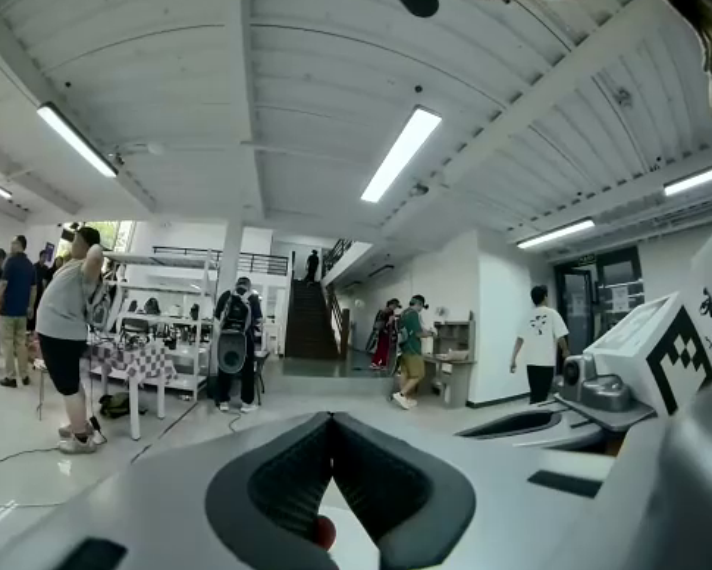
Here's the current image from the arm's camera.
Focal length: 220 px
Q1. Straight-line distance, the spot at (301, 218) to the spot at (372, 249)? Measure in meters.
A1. I'd say 1.49 m.

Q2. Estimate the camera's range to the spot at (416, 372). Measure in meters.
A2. The spot at (416, 372) sits about 2.93 m away.

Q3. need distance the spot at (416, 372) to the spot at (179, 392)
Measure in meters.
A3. I'd say 3.24 m.

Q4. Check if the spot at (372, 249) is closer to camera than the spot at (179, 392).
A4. No.

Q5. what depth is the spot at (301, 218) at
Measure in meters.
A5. The depth is 3.42 m.

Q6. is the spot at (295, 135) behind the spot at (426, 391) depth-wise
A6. No.

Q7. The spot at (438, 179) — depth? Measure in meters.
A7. The spot at (438, 179) sits about 2.41 m away.

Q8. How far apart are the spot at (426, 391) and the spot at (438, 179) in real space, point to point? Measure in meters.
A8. Straight line: 3.22 m.

